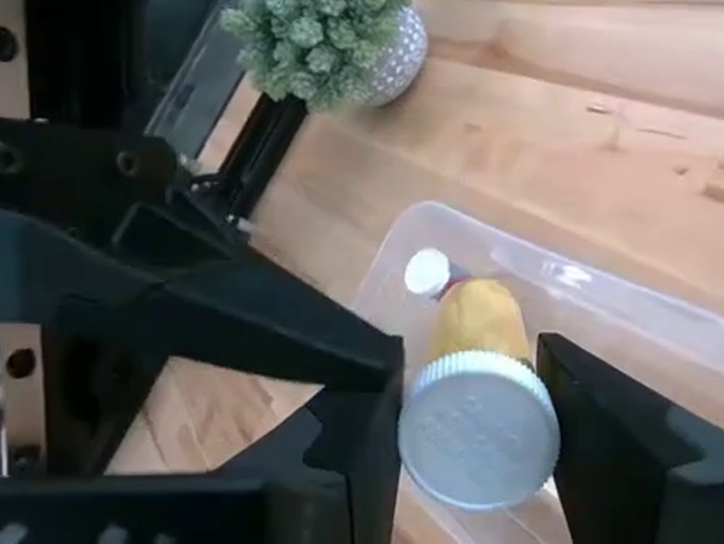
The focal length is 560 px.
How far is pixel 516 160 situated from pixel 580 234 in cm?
7.7

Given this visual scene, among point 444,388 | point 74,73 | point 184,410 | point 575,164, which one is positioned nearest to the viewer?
point 444,388

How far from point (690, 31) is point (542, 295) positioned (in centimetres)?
17.8

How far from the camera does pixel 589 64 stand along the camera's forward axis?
347 millimetres

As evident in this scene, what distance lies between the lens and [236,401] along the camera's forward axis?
49.4 cm

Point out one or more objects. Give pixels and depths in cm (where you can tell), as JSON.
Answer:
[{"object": "white cap", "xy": [477, 434], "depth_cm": 8.6}, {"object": "clear tub", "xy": [671, 340]}]

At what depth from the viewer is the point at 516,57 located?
39.5 centimetres

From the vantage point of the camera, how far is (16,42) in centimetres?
11.1

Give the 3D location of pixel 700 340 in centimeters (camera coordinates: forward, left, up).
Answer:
(24.9, -16.2, -3.3)

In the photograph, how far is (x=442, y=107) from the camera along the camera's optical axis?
1.421 feet

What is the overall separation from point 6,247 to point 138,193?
0.032 metres

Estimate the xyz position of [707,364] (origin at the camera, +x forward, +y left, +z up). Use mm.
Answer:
(244, -162, -43)

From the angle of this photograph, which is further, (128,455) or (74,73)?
(128,455)

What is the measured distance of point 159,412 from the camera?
57.8 cm

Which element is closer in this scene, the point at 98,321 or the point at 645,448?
the point at 645,448

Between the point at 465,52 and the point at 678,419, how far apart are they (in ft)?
1.382

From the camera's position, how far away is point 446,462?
0.087 metres

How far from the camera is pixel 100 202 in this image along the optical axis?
0.114 metres
